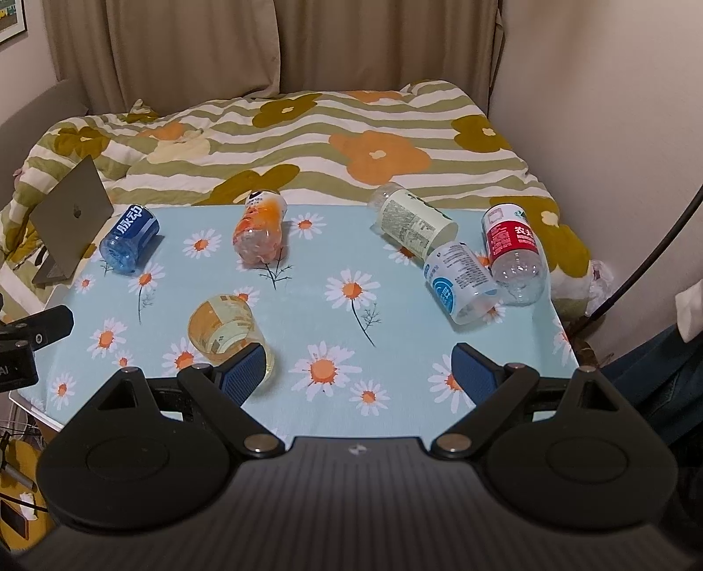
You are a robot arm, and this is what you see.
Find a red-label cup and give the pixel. (x=514, y=251)
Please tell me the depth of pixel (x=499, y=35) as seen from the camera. 101.4cm
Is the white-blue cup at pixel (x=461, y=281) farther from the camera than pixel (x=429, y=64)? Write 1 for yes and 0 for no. 0
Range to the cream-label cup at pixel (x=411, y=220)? 37.9cm
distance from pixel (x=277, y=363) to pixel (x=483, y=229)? 31.2cm
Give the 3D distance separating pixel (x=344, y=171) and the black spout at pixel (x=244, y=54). Can't see any black spout
